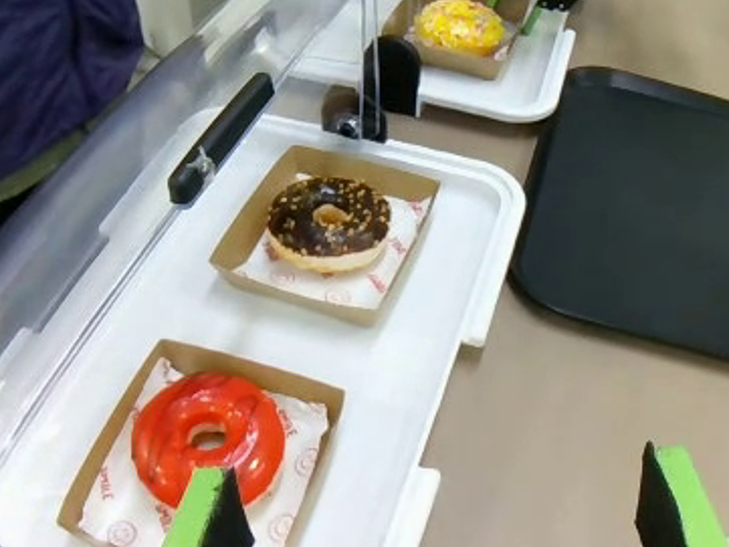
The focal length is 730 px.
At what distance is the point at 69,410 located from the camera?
459 mm

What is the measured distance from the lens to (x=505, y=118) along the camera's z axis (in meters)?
0.647

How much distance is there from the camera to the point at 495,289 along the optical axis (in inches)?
20.02

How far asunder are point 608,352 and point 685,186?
21.4cm

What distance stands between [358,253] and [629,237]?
0.230 m

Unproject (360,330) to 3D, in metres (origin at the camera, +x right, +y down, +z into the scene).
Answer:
(-0.003, 0.039, 0.509)

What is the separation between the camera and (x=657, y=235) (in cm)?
58.0

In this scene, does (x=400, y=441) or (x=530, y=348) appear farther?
(x=530, y=348)

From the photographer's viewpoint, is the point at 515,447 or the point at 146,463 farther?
the point at 515,447

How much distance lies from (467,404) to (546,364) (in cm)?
6.6

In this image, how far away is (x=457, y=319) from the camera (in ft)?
1.685

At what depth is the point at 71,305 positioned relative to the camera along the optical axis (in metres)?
0.286

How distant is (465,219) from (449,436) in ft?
0.634

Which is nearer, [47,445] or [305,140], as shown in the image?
[47,445]

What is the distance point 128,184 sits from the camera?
342 millimetres

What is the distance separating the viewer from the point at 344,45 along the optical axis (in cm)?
67.4

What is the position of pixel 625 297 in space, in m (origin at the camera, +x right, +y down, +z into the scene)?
(0.199, 0.019, 0.535)

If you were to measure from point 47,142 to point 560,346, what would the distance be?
48.5 centimetres

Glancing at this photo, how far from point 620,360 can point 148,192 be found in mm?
344

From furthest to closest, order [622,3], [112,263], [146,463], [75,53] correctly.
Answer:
[622,3] → [75,53] → [146,463] → [112,263]

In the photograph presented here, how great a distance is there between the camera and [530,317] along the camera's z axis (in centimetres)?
52.1

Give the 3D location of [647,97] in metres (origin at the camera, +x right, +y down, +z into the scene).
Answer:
(0.294, -0.182, 0.708)

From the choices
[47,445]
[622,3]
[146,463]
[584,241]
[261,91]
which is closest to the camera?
[261,91]
